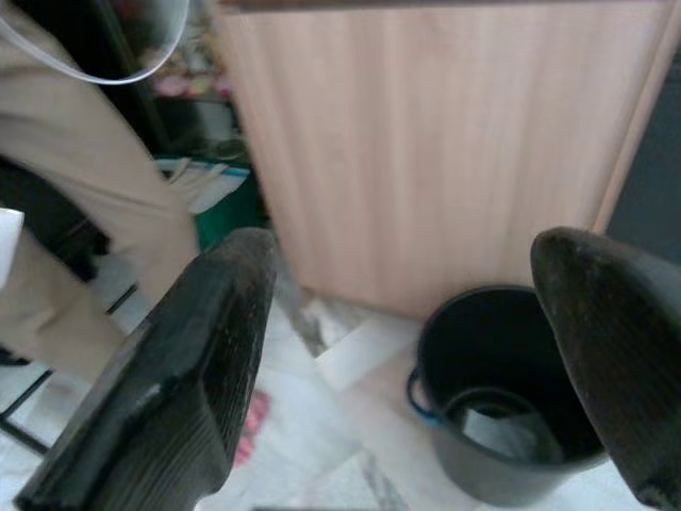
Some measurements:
Of pixel 408,166 and pixel 50,91, the lower depth value goes to pixel 50,91.
The segment joining pixel 472,69 and pixel 408,166 has a length of 7.2 in.
Along the depth axis, pixel 37,442 lies beyond pixel 472,69 by 12.3 in.
In camera coordinates, pixel 534,102 has a depth of 22.0 in.
Of pixel 604,419 and pixel 325,161, the one with the larger depth is pixel 325,161.
